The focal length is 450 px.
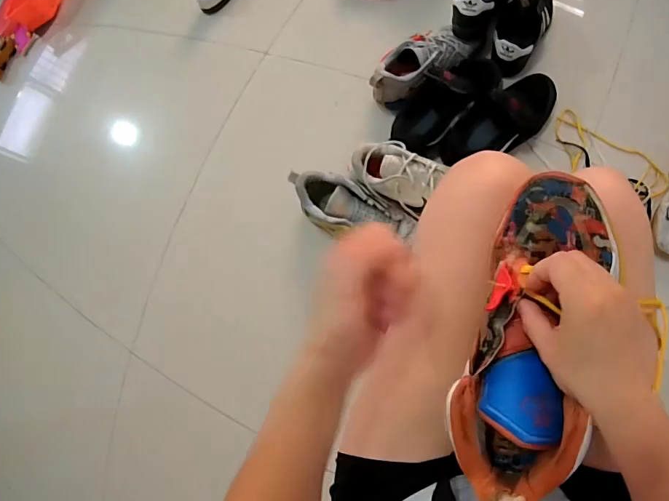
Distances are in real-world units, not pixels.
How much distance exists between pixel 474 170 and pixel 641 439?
0.293m

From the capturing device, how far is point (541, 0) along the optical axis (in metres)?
0.831

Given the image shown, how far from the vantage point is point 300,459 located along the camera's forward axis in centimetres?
32.1

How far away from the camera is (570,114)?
85.1 centimetres

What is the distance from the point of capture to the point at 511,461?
362 mm

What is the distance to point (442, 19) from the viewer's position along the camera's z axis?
97.7 centimetres

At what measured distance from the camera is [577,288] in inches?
10.32

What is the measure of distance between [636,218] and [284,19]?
1062mm

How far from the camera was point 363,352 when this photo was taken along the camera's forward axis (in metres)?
0.330

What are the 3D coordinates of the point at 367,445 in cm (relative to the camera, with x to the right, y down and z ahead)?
(2.6, 19.3, 41.5)

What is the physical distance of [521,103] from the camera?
762mm

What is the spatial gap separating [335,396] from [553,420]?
0.560ft

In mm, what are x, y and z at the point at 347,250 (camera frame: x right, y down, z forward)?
(9, 0, 329)

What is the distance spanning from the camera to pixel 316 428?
1.064 ft

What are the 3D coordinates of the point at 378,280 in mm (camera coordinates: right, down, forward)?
(32, 21, 321)

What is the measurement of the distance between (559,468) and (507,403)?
66mm
